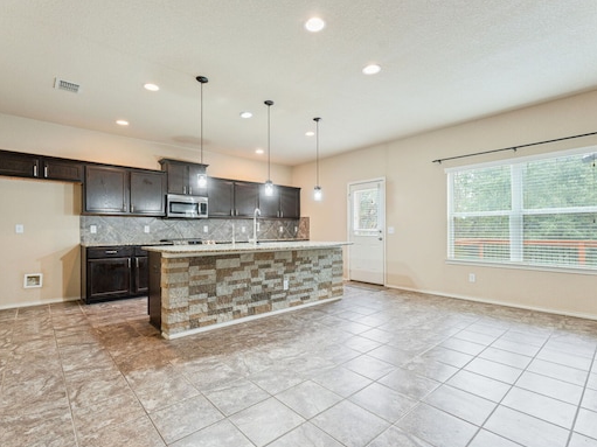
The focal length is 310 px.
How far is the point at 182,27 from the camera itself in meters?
2.55

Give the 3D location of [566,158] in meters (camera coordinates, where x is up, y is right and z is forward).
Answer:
(0.82, 3.38, 4.01)

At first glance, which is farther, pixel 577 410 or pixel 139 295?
pixel 139 295

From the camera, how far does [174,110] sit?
427 centimetres

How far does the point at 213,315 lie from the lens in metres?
3.47

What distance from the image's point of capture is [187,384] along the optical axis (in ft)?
7.27

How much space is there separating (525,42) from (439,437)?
3.20 m

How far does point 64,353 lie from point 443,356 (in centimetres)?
335

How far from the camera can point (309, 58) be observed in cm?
303

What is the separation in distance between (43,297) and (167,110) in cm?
330

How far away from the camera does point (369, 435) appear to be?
168cm

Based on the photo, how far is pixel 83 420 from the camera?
1.80 metres

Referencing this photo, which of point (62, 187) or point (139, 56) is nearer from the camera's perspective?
point (139, 56)

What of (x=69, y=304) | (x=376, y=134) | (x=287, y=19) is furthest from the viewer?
(x=376, y=134)

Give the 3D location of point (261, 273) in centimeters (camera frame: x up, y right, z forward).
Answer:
(-64, -47, 394)

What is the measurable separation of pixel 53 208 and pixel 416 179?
5818mm

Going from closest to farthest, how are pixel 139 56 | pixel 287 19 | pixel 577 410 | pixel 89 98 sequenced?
pixel 577 410 → pixel 287 19 → pixel 139 56 → pixel 89 98

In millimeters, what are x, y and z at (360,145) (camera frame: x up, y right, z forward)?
(1522, 1210, 6169)

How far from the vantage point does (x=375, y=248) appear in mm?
6116

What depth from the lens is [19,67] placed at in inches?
123

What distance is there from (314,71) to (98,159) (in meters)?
3.92

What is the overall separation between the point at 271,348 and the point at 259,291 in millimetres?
1089

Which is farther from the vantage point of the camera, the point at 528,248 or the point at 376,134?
the point at 376,134
